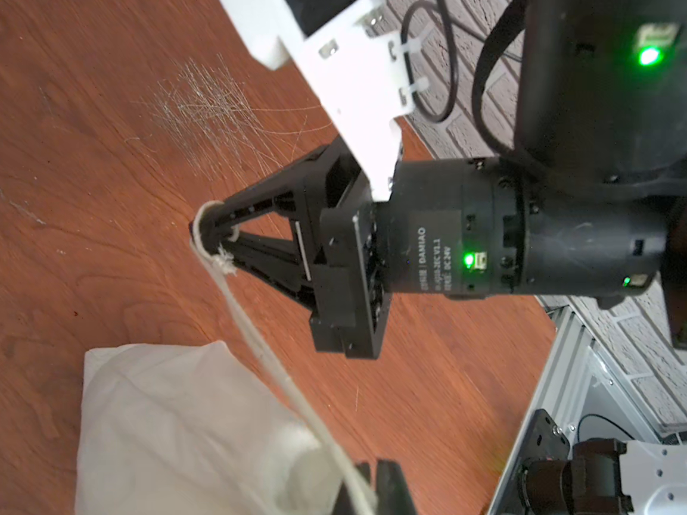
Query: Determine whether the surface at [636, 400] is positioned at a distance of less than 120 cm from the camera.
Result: Yes.
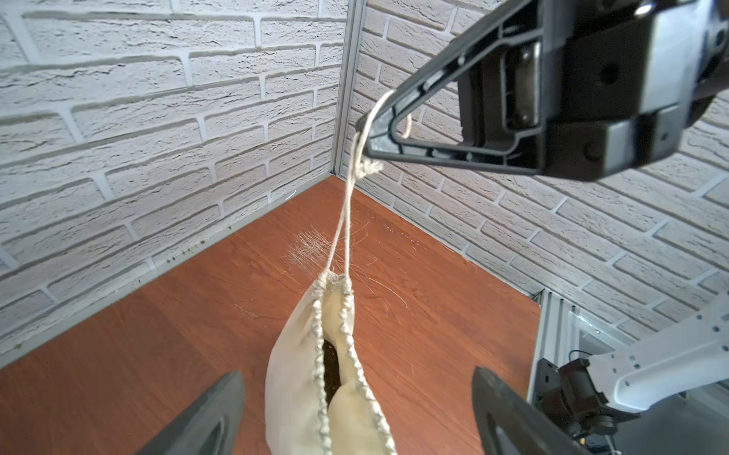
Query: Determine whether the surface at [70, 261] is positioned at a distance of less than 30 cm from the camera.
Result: No.
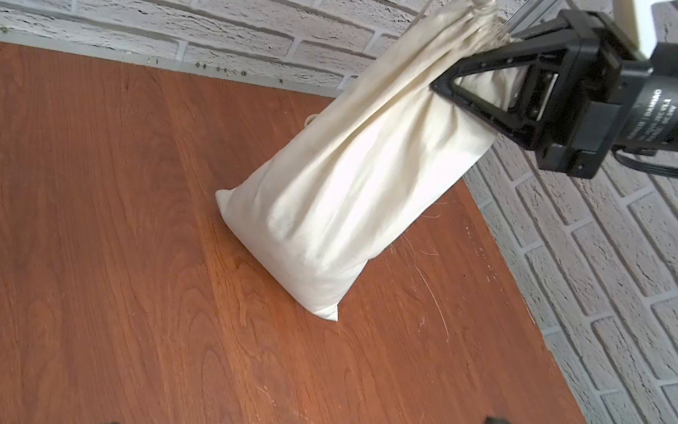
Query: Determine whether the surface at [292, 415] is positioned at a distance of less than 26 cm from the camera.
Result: No.
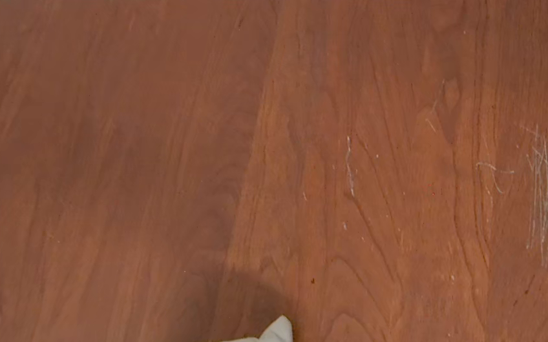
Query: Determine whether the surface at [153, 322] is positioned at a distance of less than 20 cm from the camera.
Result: No.
